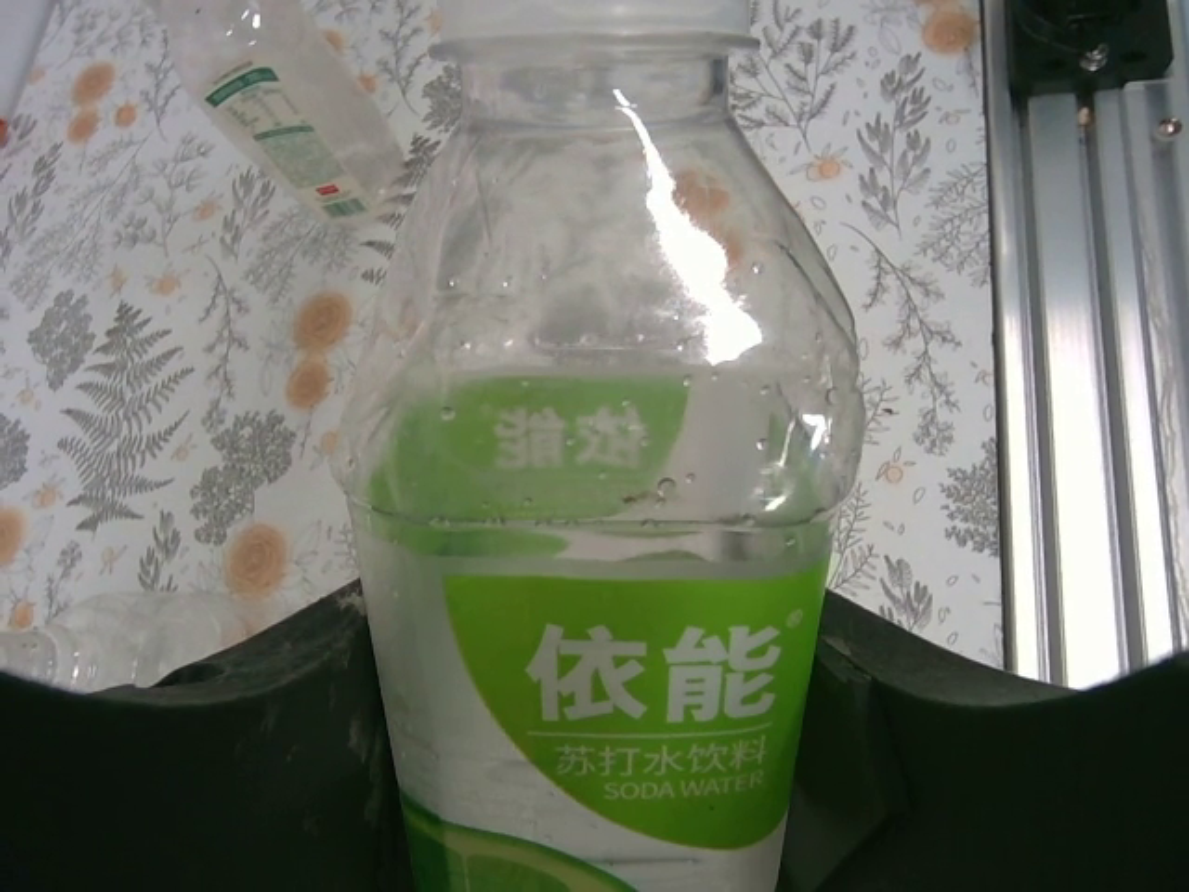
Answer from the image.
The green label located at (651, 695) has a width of 35 millimeters.
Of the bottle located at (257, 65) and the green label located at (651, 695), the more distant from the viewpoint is the bottle.
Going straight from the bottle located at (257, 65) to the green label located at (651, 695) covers 380 millimeters.
